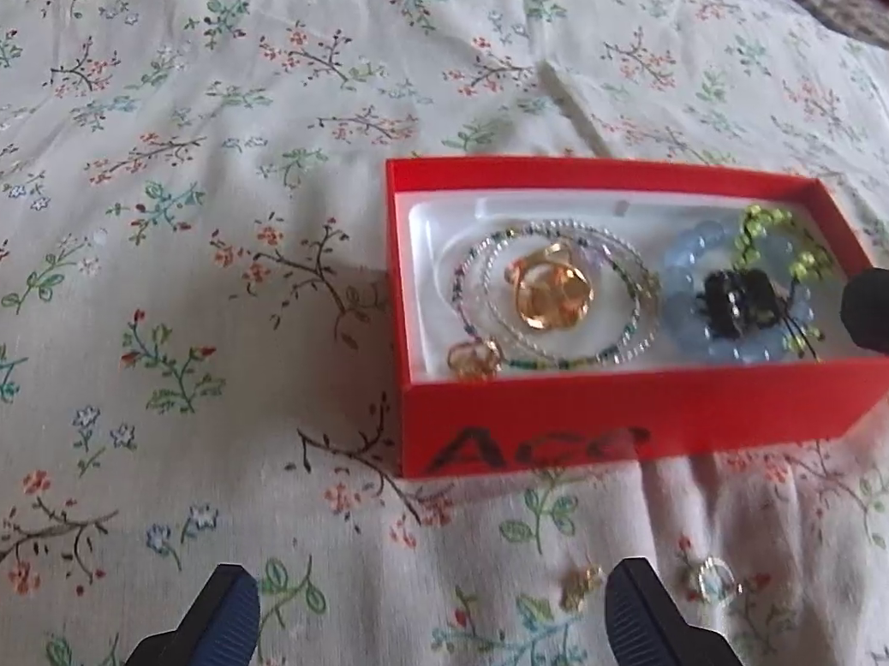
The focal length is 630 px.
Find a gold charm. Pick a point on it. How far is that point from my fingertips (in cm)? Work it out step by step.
Where the fingertips would meet: at (436, 563), depth ≈ 13.1 cm
Gold charm: at (552, 294), depth ≈ 19.5 cm
Ahead = object depth - fingertip depth = 19.5 - 13.1 = 6.4 cm
Right of the fingertips ≈ 3.6 cm
Down from the fingertips ≈ -6.7 cm
Total distance = √(ahead² + right² + down²) = √(6.4² + 3.6² + (-6.7)²) = 9.9 cm
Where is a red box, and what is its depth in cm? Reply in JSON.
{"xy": [562, 419], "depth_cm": 17.9}
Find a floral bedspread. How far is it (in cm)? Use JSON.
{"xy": [72, 337], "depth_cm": 21.1}
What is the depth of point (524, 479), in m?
0.207
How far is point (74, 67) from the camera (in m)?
0.340
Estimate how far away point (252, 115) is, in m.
0.308
